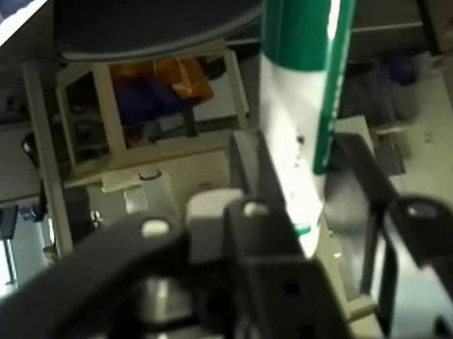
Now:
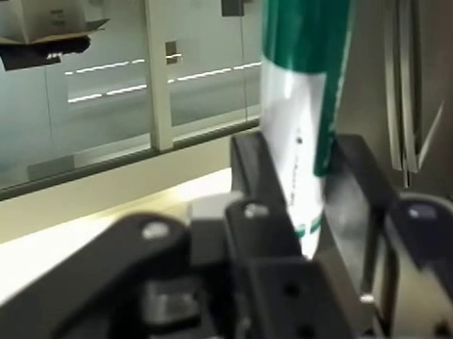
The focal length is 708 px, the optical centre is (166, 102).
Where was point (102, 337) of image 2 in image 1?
on the gripper
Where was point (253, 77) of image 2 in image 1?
hidden
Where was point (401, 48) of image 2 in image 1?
out of view
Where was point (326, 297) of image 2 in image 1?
on the gripper
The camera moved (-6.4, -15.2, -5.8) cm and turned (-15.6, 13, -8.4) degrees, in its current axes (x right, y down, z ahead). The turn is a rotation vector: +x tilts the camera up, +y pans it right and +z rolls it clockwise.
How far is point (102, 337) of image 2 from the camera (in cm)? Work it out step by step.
Same point in image 1: it moves with the camera, so can't triangulate
Depth ≈ 10.3 cm
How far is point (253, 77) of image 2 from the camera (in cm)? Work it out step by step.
Same point in image 1: hidden, so can't triangulate
Depth ≈ 638.9 cm
